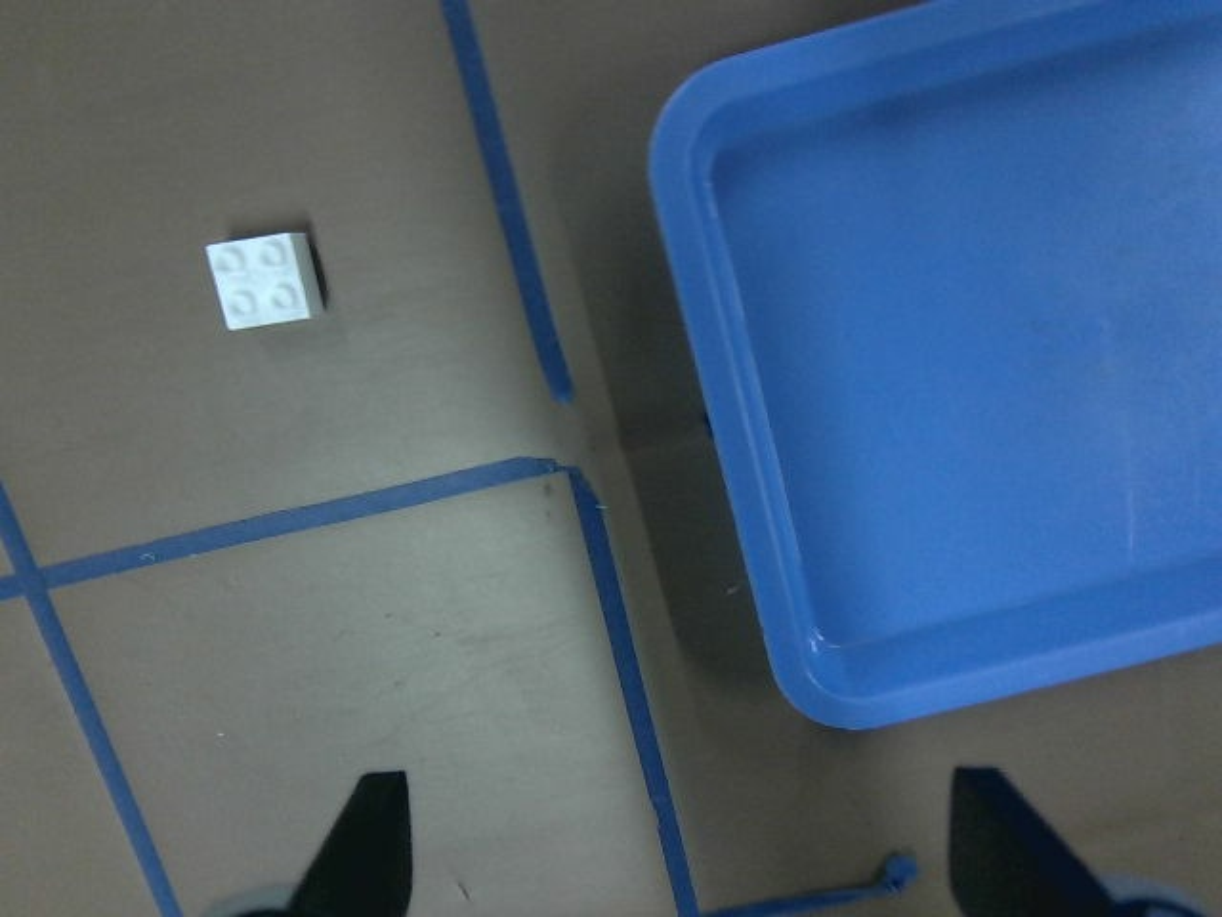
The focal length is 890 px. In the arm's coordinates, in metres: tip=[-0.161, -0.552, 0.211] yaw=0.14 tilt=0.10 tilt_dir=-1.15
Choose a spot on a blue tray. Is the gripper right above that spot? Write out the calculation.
Blue tray: at (940, 214)
Spot straight below the gripper: (633, 487)
Offset right in the picture ≈ 0.123 m
Offset up in the picture ≈ 0.109 m
Picture right, in the arm's axes = (cos(yaw), sin(yaw)) = (cos(0.14), sin(0.14)) = (0.990, 0.140)
Picture up, in the arm's axes = (-sin(yaw), cos(yaw)) = (-0.140, 0.990)
Move = offset right * picture right + offset up * picture up = 0.123 * (0.990, 0.140) + 0.109 * (-0.140, 0.990) = (0.107, 0.125) m
Goal = tip + move = (-0.161, -0.552) + (0.107, 0.125) = (-0.054, -0.427) m
Length of the move = sqrt(0.107^2 + 0.125^2) = 0.165 m
Lined up (within 0.02 m)? 0.165 >= 0.02, so no
